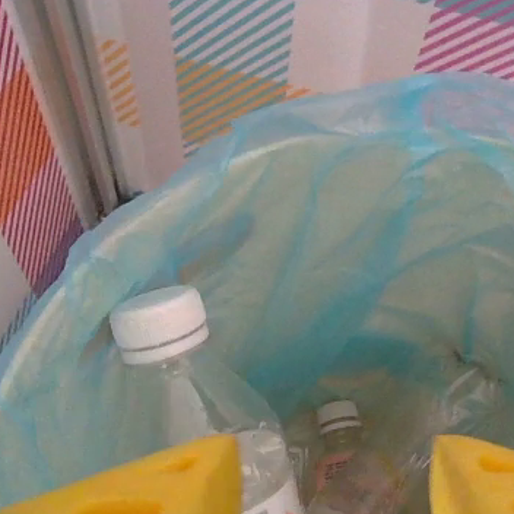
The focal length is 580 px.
### Which side of the frame, right or left, holds the white cap near [159, 324]? Format: JSON
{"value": "left"}

### If you counted objects on each side of the photo's vertical midline, which side's count, left or right, would include the white cap near [159, 324]? Format: JSON
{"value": "left"}

